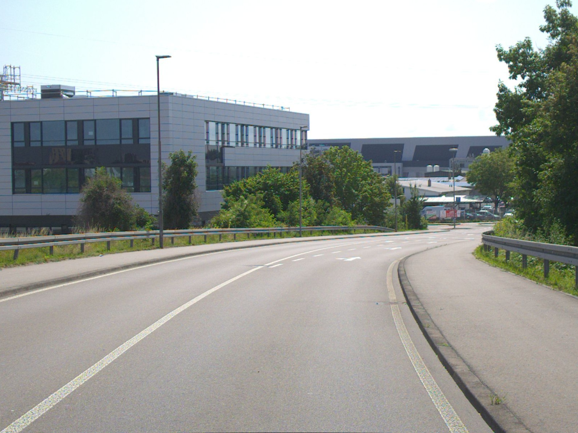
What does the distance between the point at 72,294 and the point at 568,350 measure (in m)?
11.5

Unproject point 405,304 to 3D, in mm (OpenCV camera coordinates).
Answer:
(1891, 1421, 20117)

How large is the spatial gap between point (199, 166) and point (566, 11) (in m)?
25.8

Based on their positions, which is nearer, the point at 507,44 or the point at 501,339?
the point at 501,339

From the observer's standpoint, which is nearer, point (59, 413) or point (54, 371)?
point (59, 413)

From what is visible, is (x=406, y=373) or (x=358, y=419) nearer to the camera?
(x=358, y=419)

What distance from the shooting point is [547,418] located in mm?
8401

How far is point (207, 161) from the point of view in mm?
71507

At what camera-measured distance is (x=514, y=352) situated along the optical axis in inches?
484

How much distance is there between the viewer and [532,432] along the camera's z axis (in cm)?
800

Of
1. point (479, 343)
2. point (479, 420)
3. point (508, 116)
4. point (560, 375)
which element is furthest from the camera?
point (508, 116)

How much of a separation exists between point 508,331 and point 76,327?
5.43m

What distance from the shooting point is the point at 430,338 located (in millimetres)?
14538

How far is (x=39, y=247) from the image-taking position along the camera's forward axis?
35.7m

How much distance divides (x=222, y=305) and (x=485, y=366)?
8.77m

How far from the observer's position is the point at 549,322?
15147 mm

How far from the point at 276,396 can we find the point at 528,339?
436cm

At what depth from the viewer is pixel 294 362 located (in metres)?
12.2

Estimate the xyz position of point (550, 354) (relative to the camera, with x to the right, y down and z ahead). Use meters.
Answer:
(2.54, 1.34, 12.04)

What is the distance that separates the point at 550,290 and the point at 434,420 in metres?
12.7

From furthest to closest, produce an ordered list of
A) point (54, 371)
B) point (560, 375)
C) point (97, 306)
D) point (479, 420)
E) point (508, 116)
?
1. point (508, 116)
2. point (97, 306)
3. point (54, 371)
4. point (560, 375)
5. point (479, 420)

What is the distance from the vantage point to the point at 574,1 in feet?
165

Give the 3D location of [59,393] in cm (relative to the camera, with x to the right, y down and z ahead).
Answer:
(-184, 141, 989)
